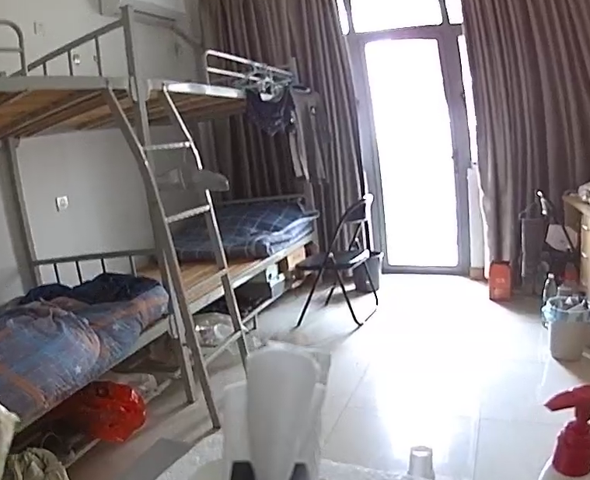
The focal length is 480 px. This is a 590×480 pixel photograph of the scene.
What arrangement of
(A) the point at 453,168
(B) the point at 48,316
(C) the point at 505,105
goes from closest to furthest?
(B) the point at 48,316
(C) the point at 505,105
(A) the point at 453,168

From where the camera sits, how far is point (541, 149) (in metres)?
3.192

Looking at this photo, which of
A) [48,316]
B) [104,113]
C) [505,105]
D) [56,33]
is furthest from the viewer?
[505,105]

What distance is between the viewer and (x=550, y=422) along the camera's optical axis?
1.678 metres

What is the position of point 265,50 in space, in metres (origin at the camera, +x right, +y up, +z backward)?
(-0.223, 1.615, -3.812)

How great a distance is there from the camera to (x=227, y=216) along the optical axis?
366.9 centimetres

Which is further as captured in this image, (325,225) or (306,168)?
(325,225)

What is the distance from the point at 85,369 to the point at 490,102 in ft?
10.571

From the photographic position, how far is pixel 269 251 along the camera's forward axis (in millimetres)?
3119

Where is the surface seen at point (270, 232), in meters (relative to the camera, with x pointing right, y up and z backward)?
(-0.168, 0.054, -3.265)

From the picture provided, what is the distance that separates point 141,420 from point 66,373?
0.584 m

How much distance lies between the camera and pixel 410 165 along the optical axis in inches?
147.83

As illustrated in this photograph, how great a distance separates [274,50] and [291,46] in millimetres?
150

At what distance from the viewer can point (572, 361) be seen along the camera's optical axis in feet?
7.041

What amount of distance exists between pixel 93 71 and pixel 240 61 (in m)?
0.958

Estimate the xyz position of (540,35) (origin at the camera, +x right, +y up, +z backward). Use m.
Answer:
(1.811, 1.641, -3.018)

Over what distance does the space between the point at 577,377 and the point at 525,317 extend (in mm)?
813

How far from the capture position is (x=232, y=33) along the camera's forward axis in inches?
153.24

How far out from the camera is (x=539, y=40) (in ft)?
9.927

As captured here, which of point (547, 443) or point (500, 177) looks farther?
point (500, 177)

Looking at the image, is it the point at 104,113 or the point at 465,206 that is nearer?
the point at 104,113

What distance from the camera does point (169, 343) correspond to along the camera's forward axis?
2.355 m

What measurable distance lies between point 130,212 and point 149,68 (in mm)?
1209
